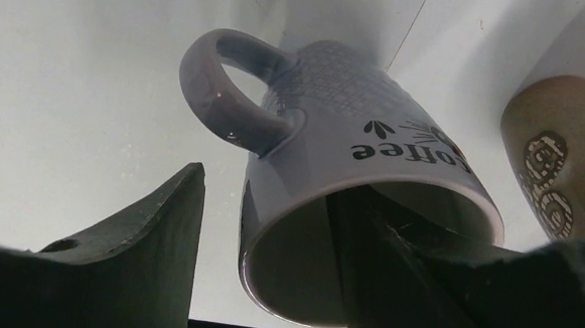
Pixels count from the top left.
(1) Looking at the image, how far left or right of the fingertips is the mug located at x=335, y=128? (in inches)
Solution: 0.7 to the right
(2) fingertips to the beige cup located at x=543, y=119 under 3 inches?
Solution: Nope
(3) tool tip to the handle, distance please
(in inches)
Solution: 2.1
